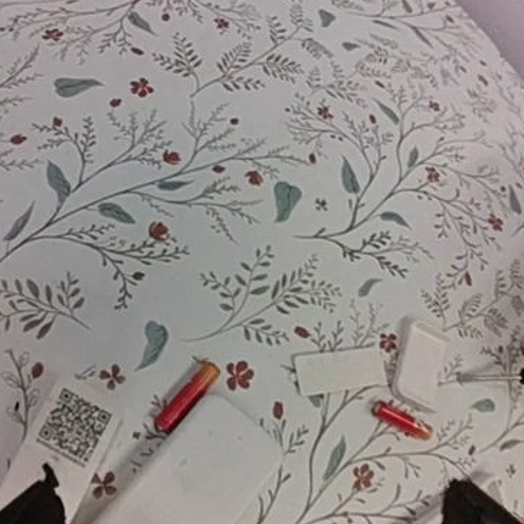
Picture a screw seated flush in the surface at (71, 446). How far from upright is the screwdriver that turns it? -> 1°.
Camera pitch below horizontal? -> 58°.
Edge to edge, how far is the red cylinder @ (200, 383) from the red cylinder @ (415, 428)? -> 98 mm.
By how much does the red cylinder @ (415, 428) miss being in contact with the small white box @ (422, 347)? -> 10 mm.
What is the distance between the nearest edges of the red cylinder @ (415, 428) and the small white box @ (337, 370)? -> 12 mm.
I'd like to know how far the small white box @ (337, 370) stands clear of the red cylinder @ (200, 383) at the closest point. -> 49 mm.
